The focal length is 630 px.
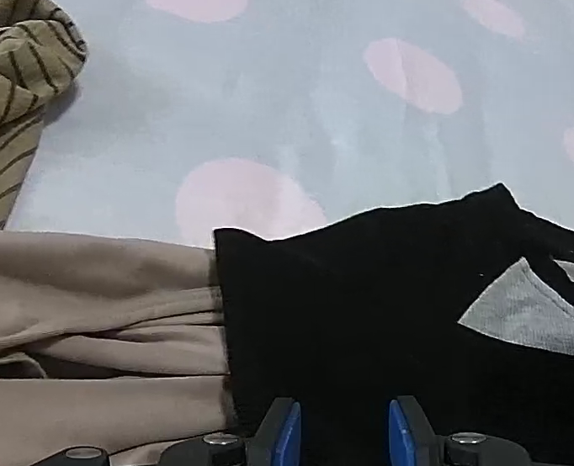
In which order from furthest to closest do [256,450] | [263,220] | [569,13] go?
[569,13]
[263,220]
[256,450]

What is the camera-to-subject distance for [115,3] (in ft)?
1.149

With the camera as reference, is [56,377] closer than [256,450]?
No

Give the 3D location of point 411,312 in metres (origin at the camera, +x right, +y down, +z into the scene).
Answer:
(0.052, 0.033, 0.259)

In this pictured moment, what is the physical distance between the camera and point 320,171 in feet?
1.005

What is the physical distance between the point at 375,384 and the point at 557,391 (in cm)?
9.5

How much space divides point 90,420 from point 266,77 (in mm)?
221

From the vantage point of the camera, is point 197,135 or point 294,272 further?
point 197,135

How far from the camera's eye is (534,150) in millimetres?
386

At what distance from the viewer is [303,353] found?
0.223 metres

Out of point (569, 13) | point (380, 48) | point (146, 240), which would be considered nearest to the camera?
point (146, 240)

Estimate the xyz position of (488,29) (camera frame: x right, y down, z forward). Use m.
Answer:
(0.163, -0.170, 0.485)

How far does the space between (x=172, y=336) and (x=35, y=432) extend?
0.062m

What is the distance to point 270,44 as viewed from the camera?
0.366 meters

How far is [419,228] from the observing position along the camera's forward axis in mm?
292

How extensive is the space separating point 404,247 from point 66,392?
162 millimetres

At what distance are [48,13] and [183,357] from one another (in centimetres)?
18.2

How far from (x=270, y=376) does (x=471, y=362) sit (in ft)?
0.306

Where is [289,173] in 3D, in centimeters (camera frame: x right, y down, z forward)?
(0.1, -2.8, 29.8)

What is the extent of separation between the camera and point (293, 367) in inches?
8.59

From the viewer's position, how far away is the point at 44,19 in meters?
0.277

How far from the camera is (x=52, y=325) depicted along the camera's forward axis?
191mm

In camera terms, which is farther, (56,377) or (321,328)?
(321,328)
